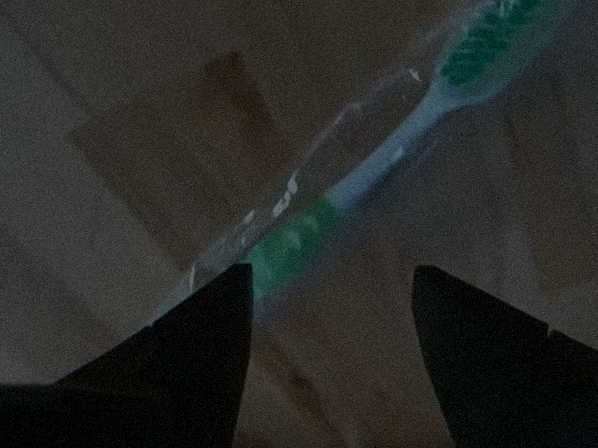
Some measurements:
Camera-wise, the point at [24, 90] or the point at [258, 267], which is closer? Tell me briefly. The point at [24, 90], I think.
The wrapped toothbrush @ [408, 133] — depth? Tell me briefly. Close to 10.5 centimeters.
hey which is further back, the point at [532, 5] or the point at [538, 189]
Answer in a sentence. I'd go with the point at [538, 189].
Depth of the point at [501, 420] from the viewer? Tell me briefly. Depth: 7.2 centimeters.
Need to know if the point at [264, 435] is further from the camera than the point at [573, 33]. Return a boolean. True
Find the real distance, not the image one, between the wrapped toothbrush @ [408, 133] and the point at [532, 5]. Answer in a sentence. It comes to 3.3 centimeters.
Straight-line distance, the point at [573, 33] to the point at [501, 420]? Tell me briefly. About 7.2 centimeters, straight-line.
